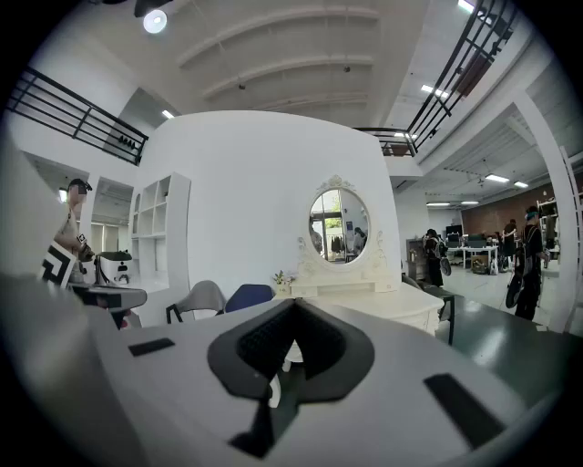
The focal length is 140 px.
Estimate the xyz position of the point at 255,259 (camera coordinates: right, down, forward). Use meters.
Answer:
(-0.315, 0.221, 1.126)

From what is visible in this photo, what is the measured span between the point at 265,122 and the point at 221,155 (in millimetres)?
589

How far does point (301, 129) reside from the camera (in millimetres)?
1154

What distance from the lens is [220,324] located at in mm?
65

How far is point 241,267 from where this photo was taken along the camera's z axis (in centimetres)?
114.2

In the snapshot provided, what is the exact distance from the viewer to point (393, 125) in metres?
3.086

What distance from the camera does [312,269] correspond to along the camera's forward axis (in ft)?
3.264

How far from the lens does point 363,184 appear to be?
1023mm

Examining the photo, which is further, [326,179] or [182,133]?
[182,133]

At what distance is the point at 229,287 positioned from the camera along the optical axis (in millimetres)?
1149

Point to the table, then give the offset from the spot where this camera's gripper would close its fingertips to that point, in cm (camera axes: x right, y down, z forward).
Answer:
(387,302), offset (54.8, 34.2, 54.2)

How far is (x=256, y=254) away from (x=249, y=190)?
1.909ft

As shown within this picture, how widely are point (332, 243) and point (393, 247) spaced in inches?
19.11

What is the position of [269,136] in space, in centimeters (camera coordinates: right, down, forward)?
(-23.8, -96.9, 120.3)

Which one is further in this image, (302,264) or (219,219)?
(219,219)

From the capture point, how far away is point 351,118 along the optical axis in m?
3.273

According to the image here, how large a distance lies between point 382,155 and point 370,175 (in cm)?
26.0
